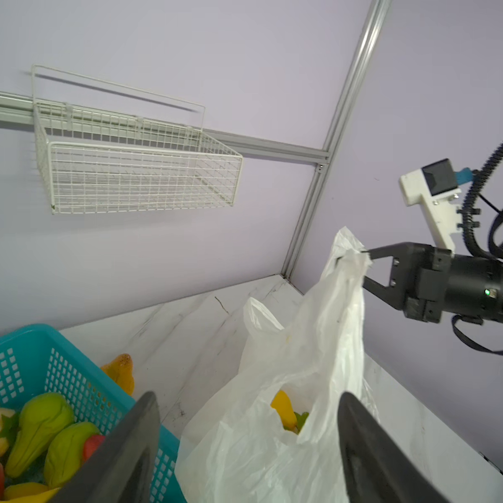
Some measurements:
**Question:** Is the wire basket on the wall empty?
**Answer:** Yes, it looks empty.

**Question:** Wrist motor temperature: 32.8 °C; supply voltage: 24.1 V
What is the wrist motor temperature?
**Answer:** The wrist motor temperature is 32.8 °C.

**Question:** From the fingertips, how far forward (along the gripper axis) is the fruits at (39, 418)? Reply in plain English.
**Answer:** The fruits at (39, 418): 0.182 m.

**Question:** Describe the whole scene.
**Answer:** A robot arm with a black gripper holds up one side of a white plastic bag on a white marble-patterned surface. A teal basket of colourful fruit- and vegetable-like items sits to the left. An empty white wire basket hangs from a metal rail on the wall behind.

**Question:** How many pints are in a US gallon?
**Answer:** There are 8 US pints in a US gallon.

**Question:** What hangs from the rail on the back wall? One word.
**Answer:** Basket

